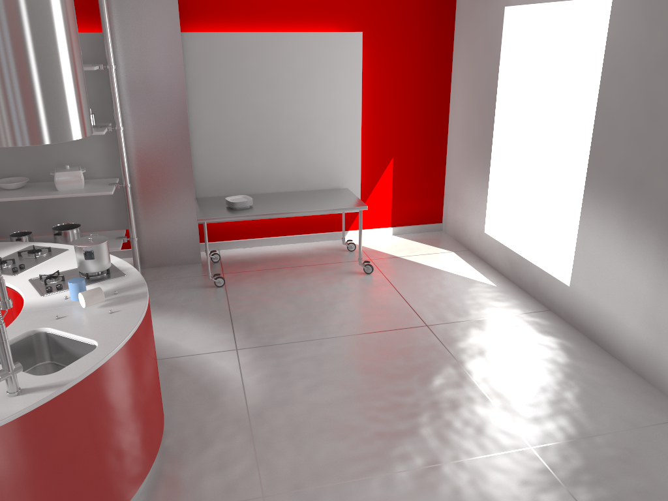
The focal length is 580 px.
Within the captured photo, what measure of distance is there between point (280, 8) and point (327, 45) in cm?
60

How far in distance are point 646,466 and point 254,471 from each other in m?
2.09

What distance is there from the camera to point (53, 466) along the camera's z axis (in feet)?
7.47

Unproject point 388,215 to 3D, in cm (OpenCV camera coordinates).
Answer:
(62, -40, 662)

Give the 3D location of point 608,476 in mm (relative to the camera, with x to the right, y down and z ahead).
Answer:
(1431, 1179, 3019)

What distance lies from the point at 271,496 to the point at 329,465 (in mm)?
363

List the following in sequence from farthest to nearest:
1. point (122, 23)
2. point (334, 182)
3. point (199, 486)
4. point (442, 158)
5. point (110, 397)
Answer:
1. point (442, 158)
2. point (334, 182)
3. point (122, 23)
4. point (199, 486)
5. point (110, 397)

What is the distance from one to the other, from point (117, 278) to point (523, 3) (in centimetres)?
390

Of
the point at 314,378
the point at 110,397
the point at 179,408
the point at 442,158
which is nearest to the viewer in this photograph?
the point at 110,397

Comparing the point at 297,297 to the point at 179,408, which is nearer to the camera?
the point at 179,408

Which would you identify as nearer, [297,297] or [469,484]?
[469,484]

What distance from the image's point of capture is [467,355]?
4.17 m

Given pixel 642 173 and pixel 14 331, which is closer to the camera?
pixel 14 331

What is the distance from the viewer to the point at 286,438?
331 centimetres

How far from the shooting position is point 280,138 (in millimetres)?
5725

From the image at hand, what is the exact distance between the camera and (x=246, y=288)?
5292 millimetres

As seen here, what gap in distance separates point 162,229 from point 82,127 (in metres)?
2.62

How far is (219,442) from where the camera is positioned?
3284 mm

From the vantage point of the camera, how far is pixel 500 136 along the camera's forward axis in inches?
217

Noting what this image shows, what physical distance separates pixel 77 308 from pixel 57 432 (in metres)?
0.80

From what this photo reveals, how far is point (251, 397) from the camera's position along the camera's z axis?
3.69 m

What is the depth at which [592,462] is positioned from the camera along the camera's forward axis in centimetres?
312

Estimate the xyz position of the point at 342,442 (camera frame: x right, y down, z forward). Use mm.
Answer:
(46, 1089, 3281)
